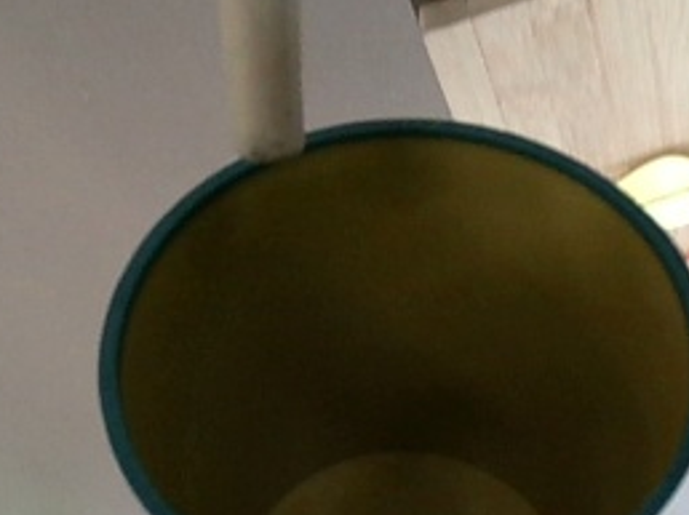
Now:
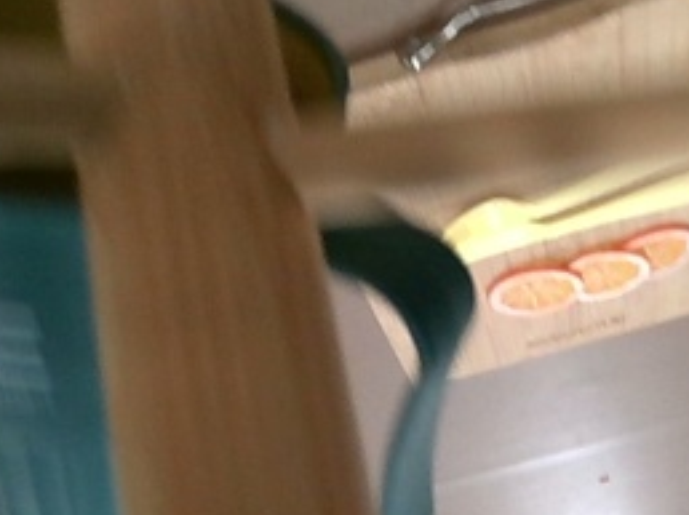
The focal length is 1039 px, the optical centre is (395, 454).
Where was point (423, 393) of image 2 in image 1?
moved
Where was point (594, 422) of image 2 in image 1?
out of view
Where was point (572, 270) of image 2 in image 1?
out of view
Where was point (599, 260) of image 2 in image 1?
out of view
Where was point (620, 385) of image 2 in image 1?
out of view
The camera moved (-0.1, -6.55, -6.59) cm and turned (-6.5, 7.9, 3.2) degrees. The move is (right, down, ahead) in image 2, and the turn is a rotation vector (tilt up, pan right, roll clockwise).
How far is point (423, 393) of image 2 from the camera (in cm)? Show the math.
In image 1: it moved, so can't triangulate
Depth ≈ 16.2 cm
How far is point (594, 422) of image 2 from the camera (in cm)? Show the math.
In image 1: out of view, so can't triangulate
Depth ≈ 93.6 cm
